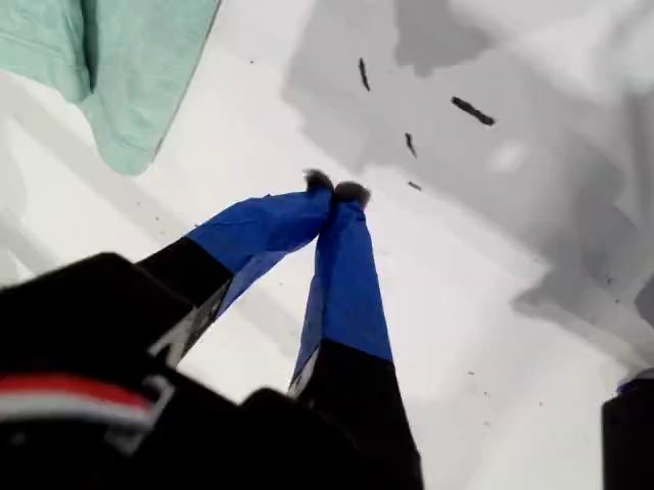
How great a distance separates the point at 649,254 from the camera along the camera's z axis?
0.608 feet

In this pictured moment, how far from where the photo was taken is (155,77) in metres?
0.261

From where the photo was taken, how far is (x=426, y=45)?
0.607ft

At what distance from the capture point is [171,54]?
248 mm

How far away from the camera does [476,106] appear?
0.187 m

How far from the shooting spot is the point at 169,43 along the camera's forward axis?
24.4 centimetres

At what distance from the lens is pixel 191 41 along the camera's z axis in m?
0.237

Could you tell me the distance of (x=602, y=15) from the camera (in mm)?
154

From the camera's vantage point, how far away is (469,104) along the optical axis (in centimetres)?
18.8
